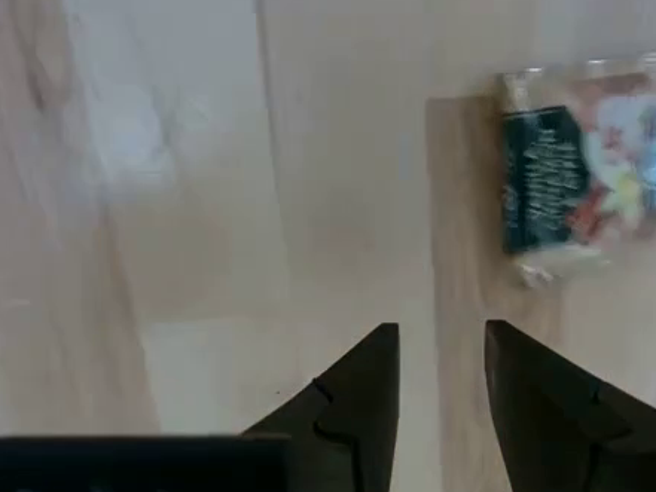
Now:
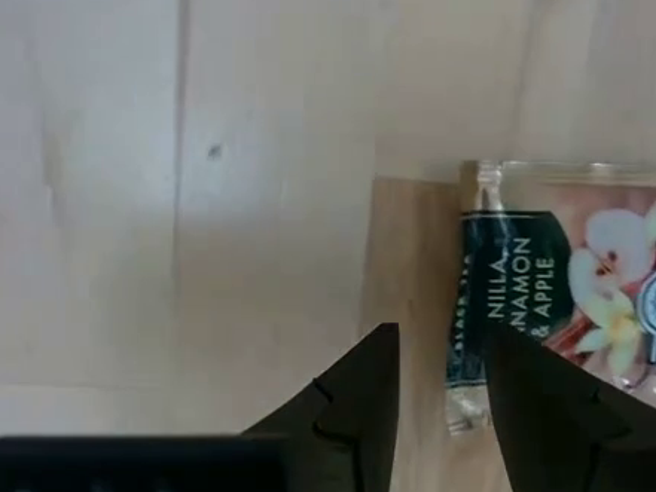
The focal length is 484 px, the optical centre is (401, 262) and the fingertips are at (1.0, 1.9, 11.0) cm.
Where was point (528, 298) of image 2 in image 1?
[559, 176]
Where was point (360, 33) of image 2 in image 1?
out of view
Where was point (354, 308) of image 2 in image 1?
[426, 208]
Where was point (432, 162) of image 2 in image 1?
[470, 78]
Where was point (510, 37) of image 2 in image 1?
out of view
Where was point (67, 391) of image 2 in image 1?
[208, 323]
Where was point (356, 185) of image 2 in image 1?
[413, 104]
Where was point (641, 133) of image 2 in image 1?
[623, 30]
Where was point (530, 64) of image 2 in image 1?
out of view
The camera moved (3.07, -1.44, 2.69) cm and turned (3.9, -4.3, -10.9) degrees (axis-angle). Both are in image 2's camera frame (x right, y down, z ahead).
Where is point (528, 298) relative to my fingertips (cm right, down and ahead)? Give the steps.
Match in image 1: (559, 176)
Lens distortion: small
Corrected for the turn = (559, 176) rotated by (-3.9, 4.3, 10.9) degrees = (609, 243)
Parallax in x = 609 − 528 = 81 px
Pixels from centre = 609 − 401 = 208 px
Depth = (focal length × move right − pixels from centre × move ahead) / parallax = (484 × 3.07 − 208 × 2.69) / 81 = (1485.88 − 559.52) / 81 = 926.36 / 81 = 11.4 cm
Right of the camera = (x − centre x) × depth / focal length = (528 − 401) × 11.4 / 484 = 3.0 cm
Down from the camera = (y − centre y) × depth / focal length = (298 − 262) × 11.4 / 484 = 0.8 cm
Offset = (right, down, depth) − fingertips = (3.0, 0.8, 11.4) − (1.0, 1.9, 11.0) = (2.0, -1.1, 0.4) cm
Between the fingers? maybe
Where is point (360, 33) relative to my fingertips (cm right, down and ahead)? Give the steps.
Match in image 1: out of view, so can't triangulate
Estimated depth ≈ 10.2 cm
Right of the camera = (x − centre x) × depth / focal length = (360 − 401) × 10.2 / 484 = -0.9 cm
Down from the camera = (y − centre y) × depth / focal length = (33 − 262) × 10.2 / 484 = -4.8 cm
Offset = (right, down, depth) − fingertips = (-0.9, -4.8, 10.2) − (1.0, 1.9, 11.0) = (-1.9, -6.7, -0.8) cm
Between the fingers? no
